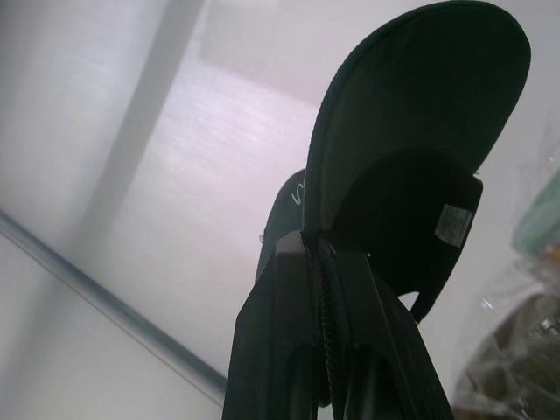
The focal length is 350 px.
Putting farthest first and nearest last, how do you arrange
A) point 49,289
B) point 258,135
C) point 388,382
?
point 49,289 → point 258,135 → point 388,382

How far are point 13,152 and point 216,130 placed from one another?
573 millimetres

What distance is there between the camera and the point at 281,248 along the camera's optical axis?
0.083 meters

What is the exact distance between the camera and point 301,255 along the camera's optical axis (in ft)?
0.265

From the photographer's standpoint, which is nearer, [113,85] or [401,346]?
[401,346]

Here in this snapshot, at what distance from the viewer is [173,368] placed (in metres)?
0.748

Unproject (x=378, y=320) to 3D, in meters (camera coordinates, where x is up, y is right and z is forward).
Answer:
(-0.021, 0.019, 0.065)

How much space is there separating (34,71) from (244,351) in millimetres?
1022

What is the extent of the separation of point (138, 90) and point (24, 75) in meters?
0.342

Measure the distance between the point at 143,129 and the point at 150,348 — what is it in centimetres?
48.3

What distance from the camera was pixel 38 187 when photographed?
2.753 feet

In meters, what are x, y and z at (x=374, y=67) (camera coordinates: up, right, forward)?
(0.042, 0.027, 0.100)

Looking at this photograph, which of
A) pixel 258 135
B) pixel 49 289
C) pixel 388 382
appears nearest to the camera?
pixel 388 382

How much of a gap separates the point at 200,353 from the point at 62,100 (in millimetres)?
663

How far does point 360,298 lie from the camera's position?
6.9 cm

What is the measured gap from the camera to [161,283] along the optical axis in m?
0.749

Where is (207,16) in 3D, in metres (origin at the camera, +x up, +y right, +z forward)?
(0.386, -0.143, 0.674)

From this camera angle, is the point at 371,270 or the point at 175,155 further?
the point at 175,155

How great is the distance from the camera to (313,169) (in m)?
0.093

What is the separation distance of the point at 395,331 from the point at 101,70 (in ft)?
2.900

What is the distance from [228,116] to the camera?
26.40 inches

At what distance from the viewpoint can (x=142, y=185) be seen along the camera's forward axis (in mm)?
744
